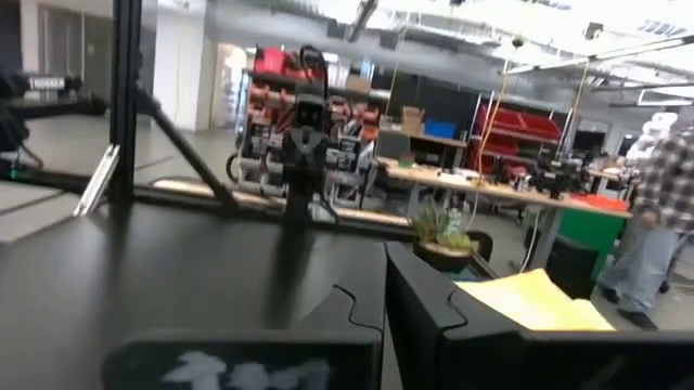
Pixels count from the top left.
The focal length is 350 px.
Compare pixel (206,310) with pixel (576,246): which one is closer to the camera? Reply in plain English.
From the camera's viewpoint, the closer of pixel (206,310) and pixel (576,246) is pixel (206,310).
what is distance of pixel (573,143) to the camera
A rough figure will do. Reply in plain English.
The camera's distance to pixel (573,143) comes out to 3.7 meters.
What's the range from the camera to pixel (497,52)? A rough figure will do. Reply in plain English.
The camera's distance to pixel (497,52) comes out to 4.3 meters.
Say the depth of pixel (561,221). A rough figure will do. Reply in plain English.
The camera is separated from pixel (561,221) by 2.6 meters.
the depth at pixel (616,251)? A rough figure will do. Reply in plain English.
The camera's distance to pixel (616,251) comes out to 2.9 meters.
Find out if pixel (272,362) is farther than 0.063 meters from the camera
no
